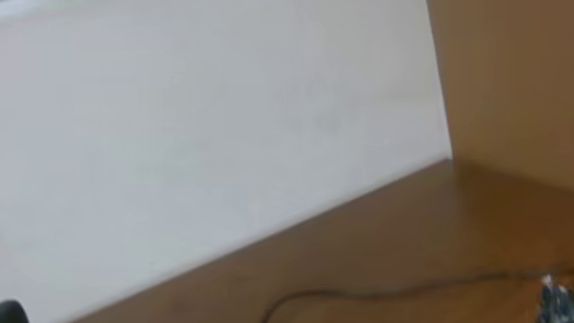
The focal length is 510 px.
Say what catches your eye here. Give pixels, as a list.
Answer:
- black cable (400, 294)

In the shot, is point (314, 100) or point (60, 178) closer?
point (60, 178)

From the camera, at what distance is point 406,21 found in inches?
28.08

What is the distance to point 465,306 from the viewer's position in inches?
18.05

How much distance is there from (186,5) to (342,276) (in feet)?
1.174

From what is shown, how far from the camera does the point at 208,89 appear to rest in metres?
0.615

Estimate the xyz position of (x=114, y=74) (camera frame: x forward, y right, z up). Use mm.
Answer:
(568, -196, 99)

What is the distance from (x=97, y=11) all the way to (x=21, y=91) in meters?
0.120

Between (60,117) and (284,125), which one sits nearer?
(60,117)

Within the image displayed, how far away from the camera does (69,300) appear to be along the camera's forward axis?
0.590 metres

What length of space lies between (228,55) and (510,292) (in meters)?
0.401

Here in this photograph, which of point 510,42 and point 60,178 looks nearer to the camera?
point 60,178

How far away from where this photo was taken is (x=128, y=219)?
1.973ft

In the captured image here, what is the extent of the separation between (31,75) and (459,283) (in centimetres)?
49.1

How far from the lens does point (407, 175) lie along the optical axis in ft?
2.509

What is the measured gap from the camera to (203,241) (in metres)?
0.646

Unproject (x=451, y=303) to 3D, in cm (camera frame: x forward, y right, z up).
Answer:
(46.8, 15.0, -13.0)

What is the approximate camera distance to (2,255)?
1.810 feet
